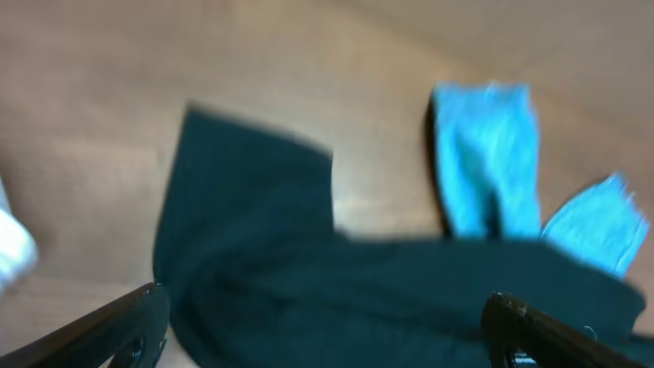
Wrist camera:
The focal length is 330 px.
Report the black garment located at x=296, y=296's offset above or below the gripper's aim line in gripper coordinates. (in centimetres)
down by 17.0 cm
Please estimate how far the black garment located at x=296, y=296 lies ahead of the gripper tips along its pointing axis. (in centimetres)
17.4 cm
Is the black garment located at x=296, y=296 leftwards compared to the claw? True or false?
true
